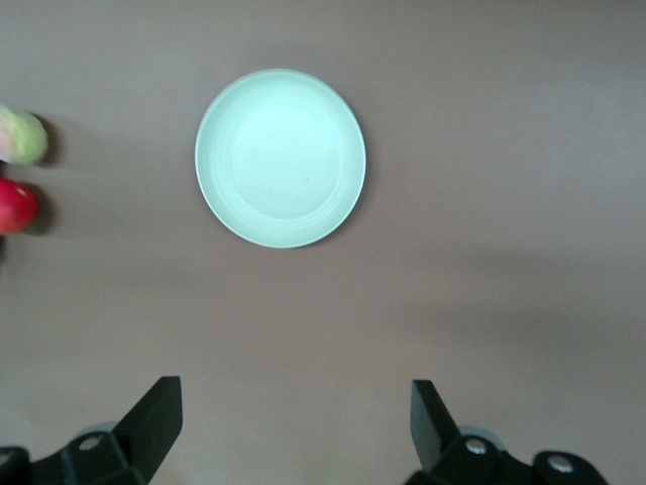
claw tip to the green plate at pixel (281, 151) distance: 40.7 centimetres
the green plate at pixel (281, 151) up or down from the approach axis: up
